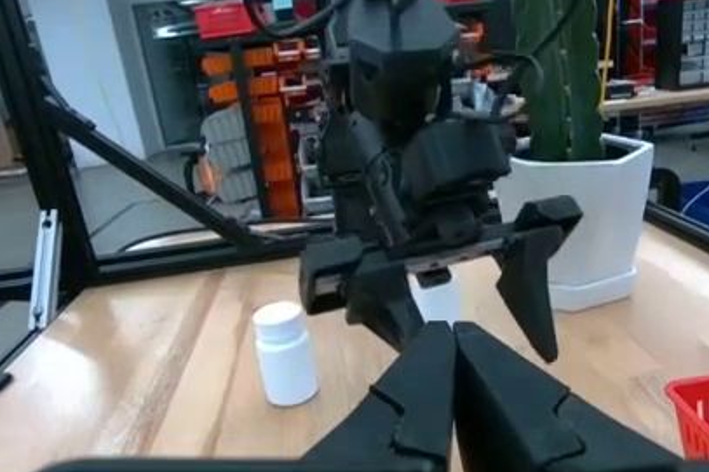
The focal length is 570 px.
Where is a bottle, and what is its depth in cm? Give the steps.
Position in the image: (288, 368)
Opposite edges: (276, 304), (293, 405)
Span in pixels = sqrt((293 - 276)^2 + (405 - 304)^2) = 102 px
Actual span: about 7.8 cm
Distance from the camera = focal length * actual span / span in pixels = 570 * 7.8 / 102 = 43.6 cm
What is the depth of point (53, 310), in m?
0.646
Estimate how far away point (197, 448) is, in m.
0.390
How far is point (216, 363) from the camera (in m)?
0.500
